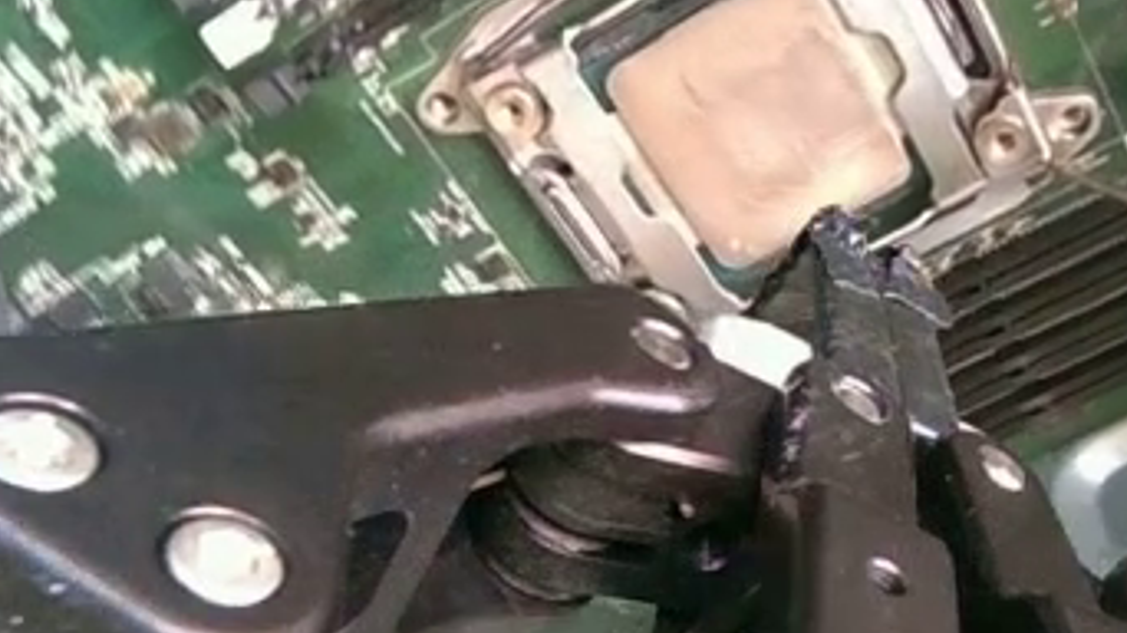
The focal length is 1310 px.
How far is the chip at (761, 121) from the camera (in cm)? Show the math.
True size: about 4.2 cm
Endpoints: (664, 180), (879, 51)
Size in the image = sqrt((879 - 664)^2 + (180 - 51)^2) = 251 px
Depth = focal length * true size / size in the image = 1310 * 4.2 / 251 = 21.9 cm
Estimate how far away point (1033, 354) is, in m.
0.25
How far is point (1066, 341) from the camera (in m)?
0.25
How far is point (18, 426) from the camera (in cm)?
7.0
